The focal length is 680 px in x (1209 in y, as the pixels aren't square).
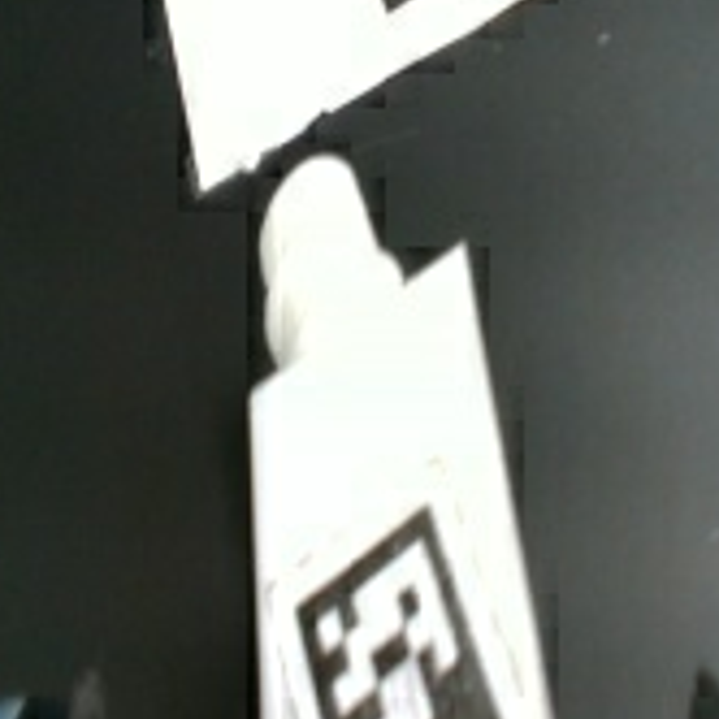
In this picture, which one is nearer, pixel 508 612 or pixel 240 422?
pixel 508 612

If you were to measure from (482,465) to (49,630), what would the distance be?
8.5 centimetres

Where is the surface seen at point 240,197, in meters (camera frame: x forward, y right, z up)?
(0.160, -0.028, 0.021)

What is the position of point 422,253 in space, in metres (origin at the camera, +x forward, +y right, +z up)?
(0.150, 0.014, 0.013)

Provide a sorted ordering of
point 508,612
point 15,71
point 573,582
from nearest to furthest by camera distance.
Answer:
point 508,612 < point 573,582 < point 15,71

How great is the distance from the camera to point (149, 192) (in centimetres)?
16.3

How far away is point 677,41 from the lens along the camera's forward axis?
0.163 metres

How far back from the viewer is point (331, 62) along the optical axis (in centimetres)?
17.2

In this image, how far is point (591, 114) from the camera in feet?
0.521

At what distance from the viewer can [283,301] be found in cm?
11.9

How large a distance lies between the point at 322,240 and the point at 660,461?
0.068m

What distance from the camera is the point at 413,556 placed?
0.092m

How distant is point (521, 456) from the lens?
0.132 meters

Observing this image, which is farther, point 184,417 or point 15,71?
point 15,71

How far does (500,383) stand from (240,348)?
0.055 metres

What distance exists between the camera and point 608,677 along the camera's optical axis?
0.383 feet

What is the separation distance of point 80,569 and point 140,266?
4.2 cm

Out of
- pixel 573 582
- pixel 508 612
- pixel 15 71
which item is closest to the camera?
pixel 508 612

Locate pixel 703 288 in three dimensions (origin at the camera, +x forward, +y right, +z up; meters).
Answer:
(0.141, 0.070, 0.008)

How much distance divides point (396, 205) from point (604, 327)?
0.047 metres

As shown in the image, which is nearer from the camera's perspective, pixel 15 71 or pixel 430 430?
pixel 430 430

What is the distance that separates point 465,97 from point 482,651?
3.79 inches

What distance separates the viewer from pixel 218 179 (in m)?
0.162
